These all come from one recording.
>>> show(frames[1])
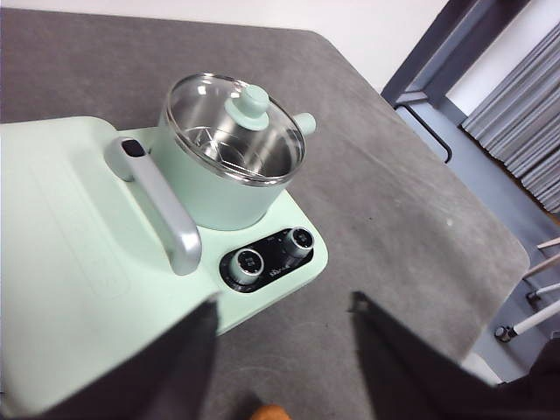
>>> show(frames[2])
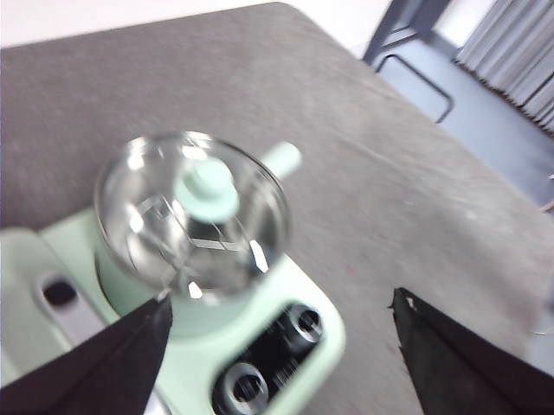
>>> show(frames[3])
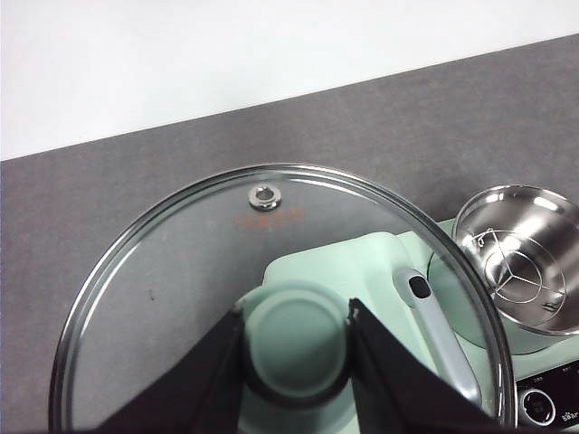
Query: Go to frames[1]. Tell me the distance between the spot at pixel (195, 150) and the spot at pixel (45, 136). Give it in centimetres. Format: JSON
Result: {"result_cm": 13.9}
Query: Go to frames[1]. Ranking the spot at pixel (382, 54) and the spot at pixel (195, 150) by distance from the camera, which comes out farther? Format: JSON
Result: {"result": "spot at pixel (382, 54)"}
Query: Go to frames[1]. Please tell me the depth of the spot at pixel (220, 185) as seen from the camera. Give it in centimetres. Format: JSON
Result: {"result_cm": 38.1}
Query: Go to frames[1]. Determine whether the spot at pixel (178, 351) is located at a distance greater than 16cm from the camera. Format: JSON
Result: {"result": false}
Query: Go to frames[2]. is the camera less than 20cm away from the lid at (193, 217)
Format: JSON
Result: {"result": false}
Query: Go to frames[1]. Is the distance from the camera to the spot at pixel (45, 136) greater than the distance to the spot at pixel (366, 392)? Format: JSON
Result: {"result": false}
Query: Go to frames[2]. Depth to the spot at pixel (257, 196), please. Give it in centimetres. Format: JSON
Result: {"result_cm": 36.4}
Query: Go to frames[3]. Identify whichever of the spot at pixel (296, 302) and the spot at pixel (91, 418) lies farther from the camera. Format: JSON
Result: {"result": "spot at pixel (91, 418)"}
